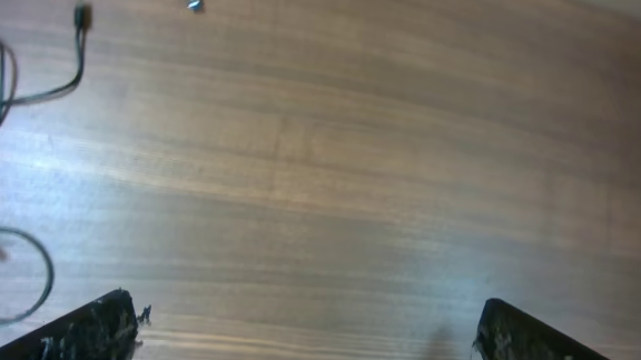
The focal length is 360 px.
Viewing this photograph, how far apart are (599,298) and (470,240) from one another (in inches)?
8.30

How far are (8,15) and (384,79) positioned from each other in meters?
0.401

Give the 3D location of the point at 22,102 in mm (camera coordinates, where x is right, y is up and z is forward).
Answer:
(-286, 74, 337)

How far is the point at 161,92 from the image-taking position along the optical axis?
0.375m

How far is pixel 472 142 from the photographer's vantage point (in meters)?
0.470

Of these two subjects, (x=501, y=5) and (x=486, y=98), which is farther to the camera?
(x=501, y=5)

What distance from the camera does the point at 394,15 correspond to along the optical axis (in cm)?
47.1

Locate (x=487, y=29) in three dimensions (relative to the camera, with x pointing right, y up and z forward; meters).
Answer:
(0.234, 0.211, 0.510)

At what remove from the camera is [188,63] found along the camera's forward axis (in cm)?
38.7

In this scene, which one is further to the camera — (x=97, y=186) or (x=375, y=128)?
(x=375, y=128)

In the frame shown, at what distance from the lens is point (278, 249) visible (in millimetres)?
379

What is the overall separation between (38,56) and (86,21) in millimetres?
58

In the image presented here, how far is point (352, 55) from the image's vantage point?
444 mm

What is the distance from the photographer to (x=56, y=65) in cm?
35.1

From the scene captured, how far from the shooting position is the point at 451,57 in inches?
19.06

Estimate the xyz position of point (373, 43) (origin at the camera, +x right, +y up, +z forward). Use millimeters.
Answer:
(66, 170, 455)

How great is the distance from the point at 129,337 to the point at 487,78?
1.708 ft

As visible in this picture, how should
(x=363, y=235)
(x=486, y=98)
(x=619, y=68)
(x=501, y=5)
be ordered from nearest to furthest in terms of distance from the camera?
(x=363, y=235)
(x=486, y=98)
(x=501, y=5)
(x=619, y=68)

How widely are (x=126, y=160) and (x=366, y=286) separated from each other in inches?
11.17

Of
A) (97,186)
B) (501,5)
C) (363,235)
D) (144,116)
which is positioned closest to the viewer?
(97,186)

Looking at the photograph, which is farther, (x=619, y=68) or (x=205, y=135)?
(x=619, y=68)

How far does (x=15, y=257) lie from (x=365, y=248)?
0.338 meters

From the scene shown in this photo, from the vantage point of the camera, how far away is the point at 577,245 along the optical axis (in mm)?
488
